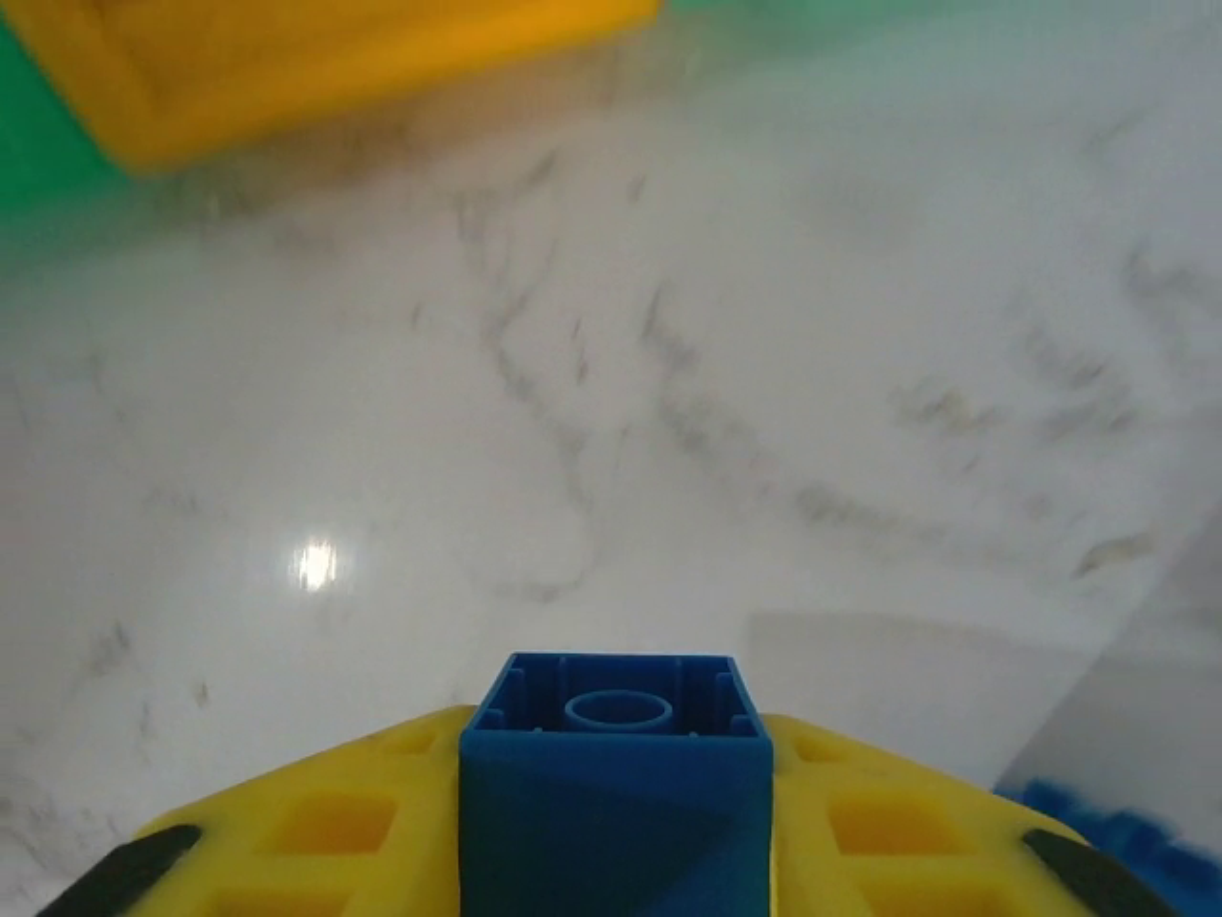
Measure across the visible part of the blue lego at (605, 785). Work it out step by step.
Physical size: about 3.1 cm
Edges: (461, 785), (770, 785)
Apparent size = 770 - 461 = 309 px
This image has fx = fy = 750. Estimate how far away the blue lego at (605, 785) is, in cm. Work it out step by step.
Distance from the camera = focal length * physical size / apparent size = 750 * 3.1 / 309 = 7.5 cm
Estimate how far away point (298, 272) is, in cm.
18.3
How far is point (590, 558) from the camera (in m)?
0.165
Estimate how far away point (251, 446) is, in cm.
18.0
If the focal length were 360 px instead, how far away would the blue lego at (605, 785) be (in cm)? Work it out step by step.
Distance from the camera = focal length * physical size / apparent size = 360 * 3.1 / 309 = 3.6 cm
